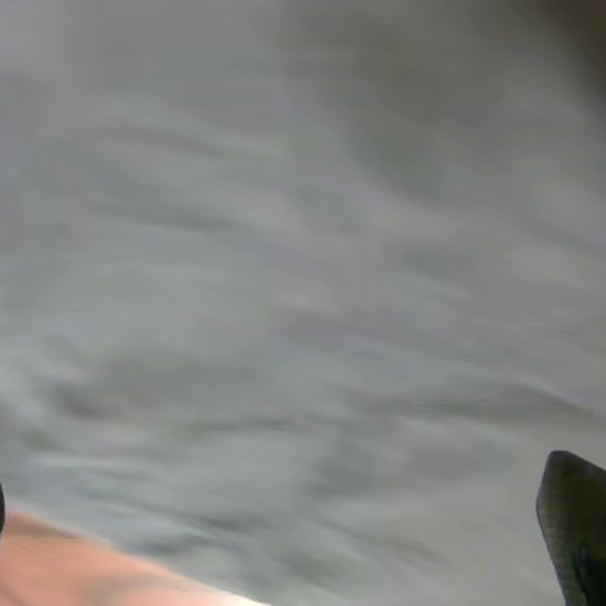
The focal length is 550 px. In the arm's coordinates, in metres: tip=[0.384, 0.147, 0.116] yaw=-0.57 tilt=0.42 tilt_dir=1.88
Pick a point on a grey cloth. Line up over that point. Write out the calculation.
Grey cloth: pixel (261, 260)
Spot straight below the gripper: (374, 340)
Offset right in the image ≈ -0.046 m
Offset up in the image ≈ 0.030 m
Image right, in the arm's axes = (cos(yaw), sin(yaw)) = (cos(-0.57), sin(-0.57)) = (0.842, -0.540)
Image up, in the arm's axes = (-sin(yaw), cos(yaw)) = (0.540, 0.842)
Move = offset right * image right + offset up * image up = -0.046 * (0.842, -0.540) + 0.030 * (0.540, 0.842) = (-0.023, 0.050) m
Target = tip + move = (0.384, 0.147) + (-0.023, 0.050) = (0.361, 0.197) m
Distance to move = sqrt((-0.023)^2 + 0.050^2) = 0.055 m
Already lined up (within 0.02 m)? 0.055 >= 0.02, so no
